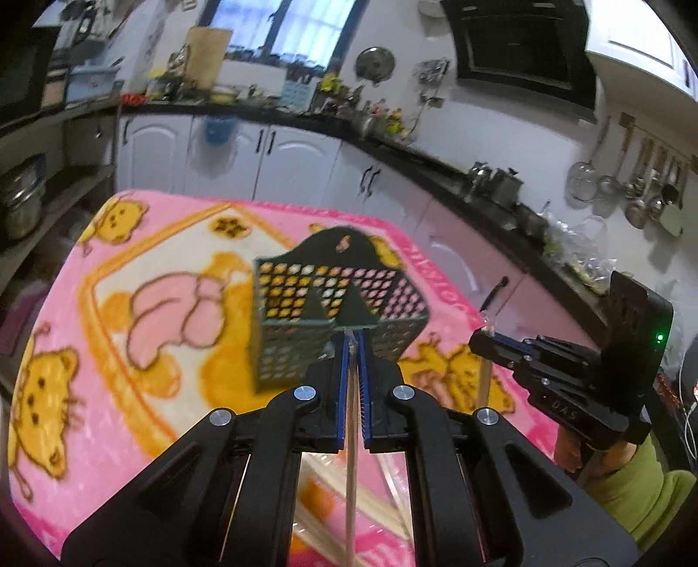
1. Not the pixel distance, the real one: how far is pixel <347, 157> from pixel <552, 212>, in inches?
About 40.4 inches.
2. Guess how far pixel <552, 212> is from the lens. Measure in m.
About 0.862 meters.
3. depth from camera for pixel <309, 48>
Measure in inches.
About 55.8 inches.
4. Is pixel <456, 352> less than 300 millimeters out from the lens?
No.
